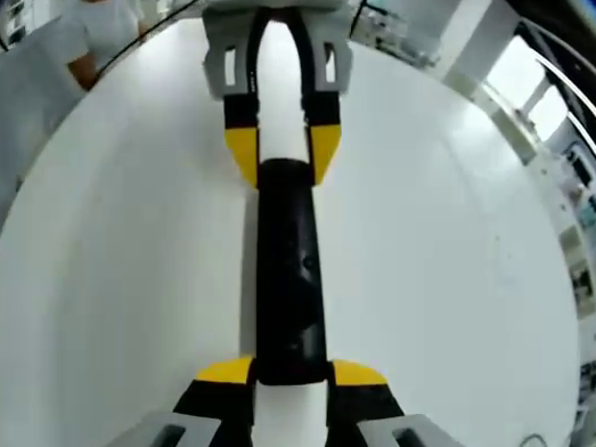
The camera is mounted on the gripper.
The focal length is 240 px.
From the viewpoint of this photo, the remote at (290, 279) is 12.1 cm away.
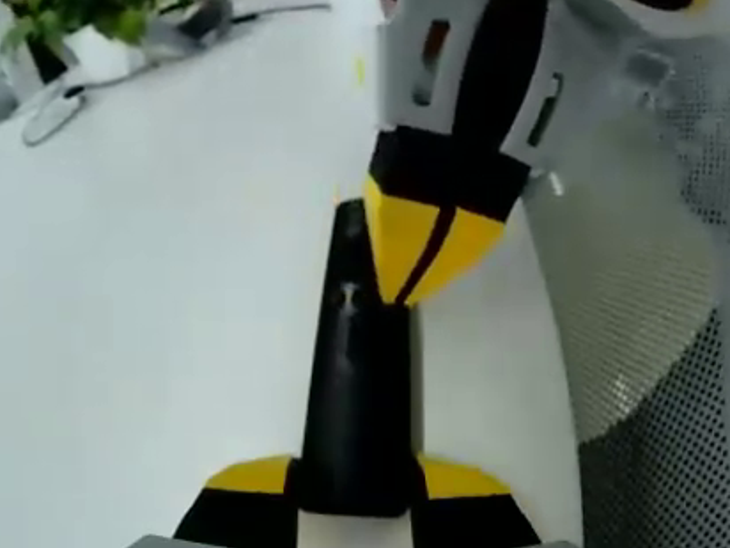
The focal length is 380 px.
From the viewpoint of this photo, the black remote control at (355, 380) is 13.6 cm away.
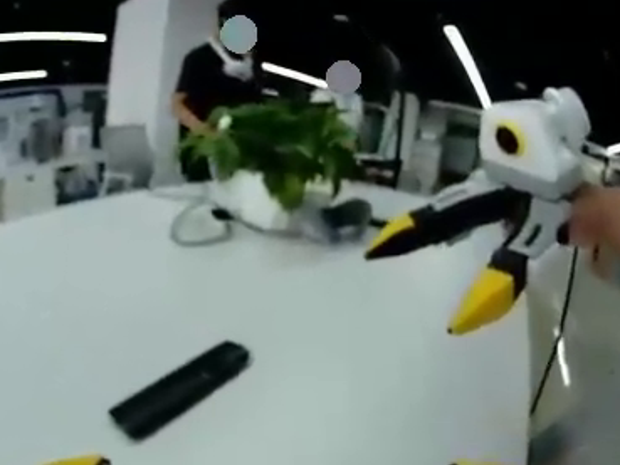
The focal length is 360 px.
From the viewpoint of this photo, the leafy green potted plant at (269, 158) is 68.2 cm away.
